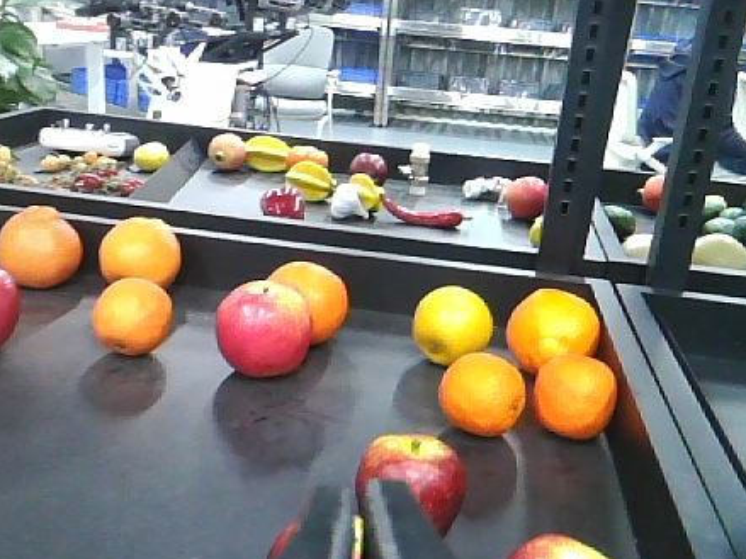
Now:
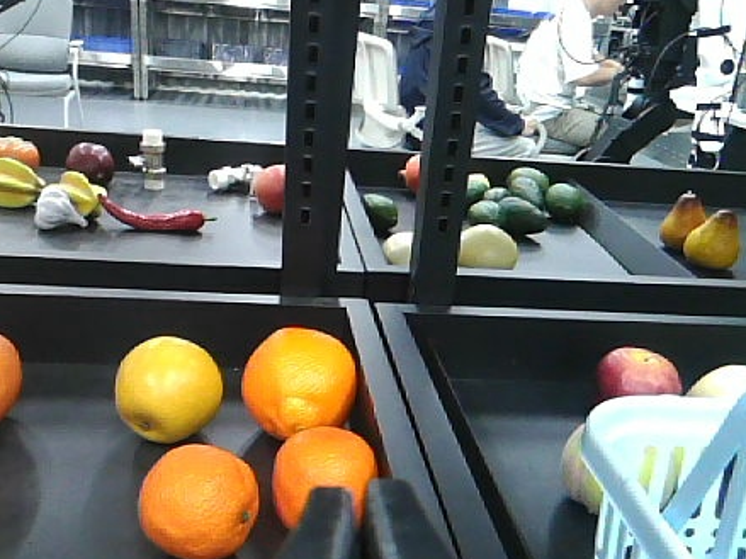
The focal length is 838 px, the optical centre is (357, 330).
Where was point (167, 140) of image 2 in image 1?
[431, 153]
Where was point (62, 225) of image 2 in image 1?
[349, 215]
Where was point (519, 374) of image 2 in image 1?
[740, 355]
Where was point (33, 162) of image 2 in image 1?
[325, 167]
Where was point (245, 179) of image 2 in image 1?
[495, 189]
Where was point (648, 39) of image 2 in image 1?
out of view
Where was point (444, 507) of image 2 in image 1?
[671, 411]
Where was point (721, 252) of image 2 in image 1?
out of view
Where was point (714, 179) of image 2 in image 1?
out of view
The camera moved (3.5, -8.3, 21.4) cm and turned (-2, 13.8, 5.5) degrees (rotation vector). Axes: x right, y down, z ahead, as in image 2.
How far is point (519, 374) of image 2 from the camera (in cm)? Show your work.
Match in image 1: (740, 355)
Lens distortion: small
Corrected for the turn = (740, 355) rotated by (2, -13.8, -5.5) degrees = (516, 300)
Shift in y = 300 - 374 = -74 px
Pixels from centre = 300 - 330 = -30 px
Depth = (focal length * move down - pixels from centre * move ahead) / shift = (838 * (-8.3) - (-30) * 21.4) / (-74) = (-6955.4 - (-642)) / (-74) = -6313.4 / (-74) = 85.3 cm
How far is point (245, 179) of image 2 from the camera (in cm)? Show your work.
Match in image 1: (495, 189)
Lens distortion: small
Corrected for the turn = (495, 189) rotated by (2, -13.8, -5.5) degrees = (277, 157)
Shift in x = 277 - 245 = 32 px
Pixels from centre = 277 - 357 = -80 px
Depth = (focal length * move right - pixels from centre * move ahead) / shift = (838 * 3.5 - (-80) * 21.4) / 32 = (2933 - (-1712)) / 32 = 4645 / 32 = 145.2 cm
